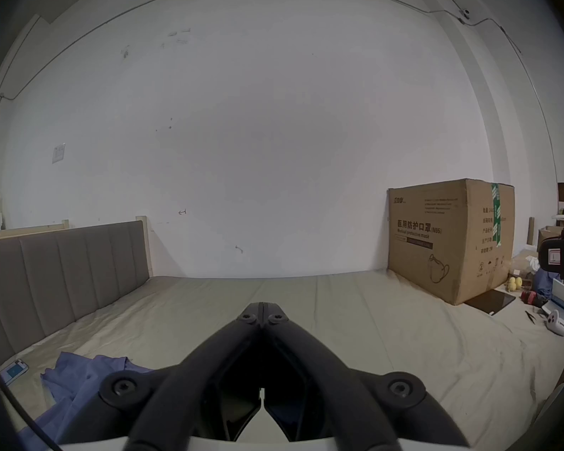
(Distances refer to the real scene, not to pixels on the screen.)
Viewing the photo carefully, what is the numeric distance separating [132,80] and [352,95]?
1.62 metres

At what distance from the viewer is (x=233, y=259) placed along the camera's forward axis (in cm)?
112.9

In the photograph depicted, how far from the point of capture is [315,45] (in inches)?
40.21

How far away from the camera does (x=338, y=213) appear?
113.7cm

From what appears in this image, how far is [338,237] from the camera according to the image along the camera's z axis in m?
1.15

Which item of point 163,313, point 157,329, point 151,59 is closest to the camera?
point 157,329

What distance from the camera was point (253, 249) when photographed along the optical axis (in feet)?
3.71

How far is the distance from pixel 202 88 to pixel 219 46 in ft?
1.29

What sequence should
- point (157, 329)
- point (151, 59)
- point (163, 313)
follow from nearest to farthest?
1. point (157, 329)
2. point (163, 313)
3. point (151, 59)

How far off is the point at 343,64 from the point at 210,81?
902mm

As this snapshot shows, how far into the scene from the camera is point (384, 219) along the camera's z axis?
3.796 feet

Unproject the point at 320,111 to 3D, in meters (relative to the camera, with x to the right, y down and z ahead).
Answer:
(0.245, -0.680, 1.072)

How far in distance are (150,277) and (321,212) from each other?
3.680 ft

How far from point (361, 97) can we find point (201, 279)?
4.938 feet

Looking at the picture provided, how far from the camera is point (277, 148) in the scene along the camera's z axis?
108.6 centimetres

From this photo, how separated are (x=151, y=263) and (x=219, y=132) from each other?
93.2 cm

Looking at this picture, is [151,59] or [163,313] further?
[151,59]

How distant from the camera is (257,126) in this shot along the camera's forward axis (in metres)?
1.07

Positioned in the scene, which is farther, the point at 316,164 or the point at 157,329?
the point at 316,164

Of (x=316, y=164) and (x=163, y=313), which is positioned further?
(x=316, y=164)

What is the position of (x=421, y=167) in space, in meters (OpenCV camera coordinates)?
(0.947, -0.377, 1.123)

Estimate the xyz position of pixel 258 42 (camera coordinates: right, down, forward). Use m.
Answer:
(-0.130, -1.270, 1.005)

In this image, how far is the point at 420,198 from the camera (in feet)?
2.80
